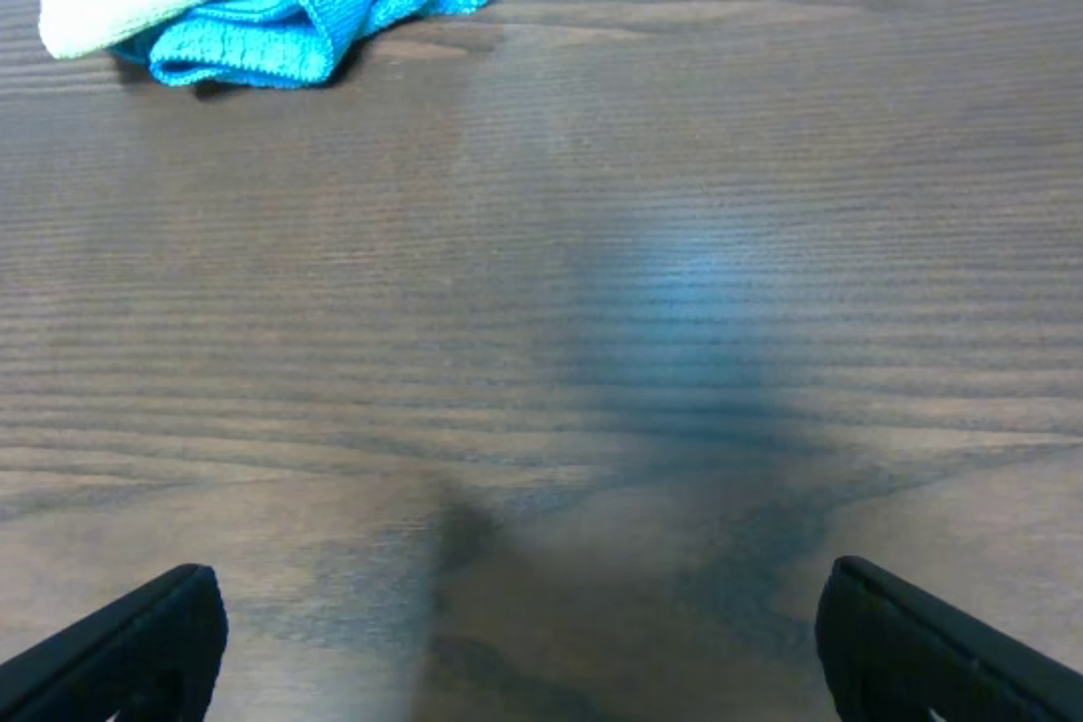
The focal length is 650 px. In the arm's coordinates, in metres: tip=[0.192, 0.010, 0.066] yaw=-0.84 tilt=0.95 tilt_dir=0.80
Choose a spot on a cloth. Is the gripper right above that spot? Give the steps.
Cloth: at (269, 43)
Where the gripper would land: (535, 642)
Error right in the picture ≈ -0.100 m
Error up in the picture ≈ 0.216 m
Picture right, in the arm's axes = (cos(yaw), sin(yaw)) = (cos(-0.84), sin(-0.84)) = (0.667, -0.745)
Picture up, in the arm's axes = (-sin(yaw), cos(yaw)) = (0.745, 0.667)
Move = error right · picture right + error up · picture up = -0.100 · (0.667, -0.745) + 0.216 · (0.745, 0.667) = (0.094, 0.219) m
New position = tip + move = (0.192, 0.010) + (0.094, 0.219) = (0.286, 0.229) m
Distance to move = √(0.094² + 0.219²) = 0.238 m
Lined up (within 0.02 m)? 0.238 ≥ 0.02, so no
